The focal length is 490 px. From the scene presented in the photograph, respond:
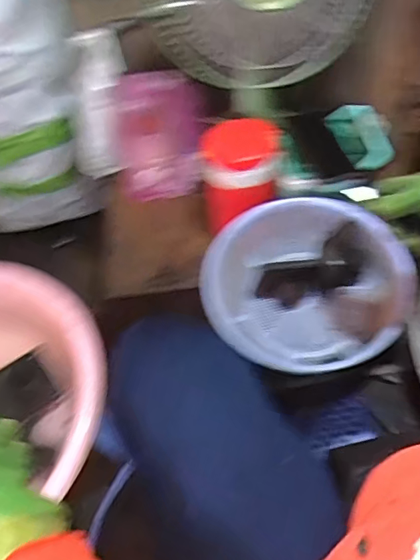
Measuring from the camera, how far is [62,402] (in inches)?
27.40

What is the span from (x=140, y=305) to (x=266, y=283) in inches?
8.61

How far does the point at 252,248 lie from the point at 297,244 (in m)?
0.075

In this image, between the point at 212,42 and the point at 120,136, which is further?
the point at 120,136

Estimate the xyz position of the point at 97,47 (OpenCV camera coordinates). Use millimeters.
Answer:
(-208, -429, 889)

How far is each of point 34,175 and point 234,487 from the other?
97.8 cm

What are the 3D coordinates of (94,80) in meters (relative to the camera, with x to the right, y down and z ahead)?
(-0.218, -0.376, 0.912)

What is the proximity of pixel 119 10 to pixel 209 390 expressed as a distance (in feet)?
3.052

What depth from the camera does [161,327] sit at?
807 millimetres

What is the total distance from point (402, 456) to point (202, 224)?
564mm

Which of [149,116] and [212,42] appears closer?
[212,42]

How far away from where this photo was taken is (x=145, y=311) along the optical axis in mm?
814

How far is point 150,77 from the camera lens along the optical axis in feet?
2.963

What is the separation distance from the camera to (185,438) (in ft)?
2.497

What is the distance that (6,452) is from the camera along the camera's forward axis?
419mm

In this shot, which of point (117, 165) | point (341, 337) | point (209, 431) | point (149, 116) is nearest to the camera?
point (341, 337)

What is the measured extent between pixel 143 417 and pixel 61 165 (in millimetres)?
778

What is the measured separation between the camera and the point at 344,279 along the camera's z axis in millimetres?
725

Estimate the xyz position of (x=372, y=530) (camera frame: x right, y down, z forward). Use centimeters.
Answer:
(10.1, 15.5, 30.3)

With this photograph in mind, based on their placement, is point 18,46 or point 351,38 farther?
point 18,46

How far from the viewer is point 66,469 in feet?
2.003

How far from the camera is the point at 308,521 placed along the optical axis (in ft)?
2.297

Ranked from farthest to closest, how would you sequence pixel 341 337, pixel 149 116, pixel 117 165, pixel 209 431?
pixel 117 165 > pixel 149 116 > pixel 209 431 > pixel 341 337
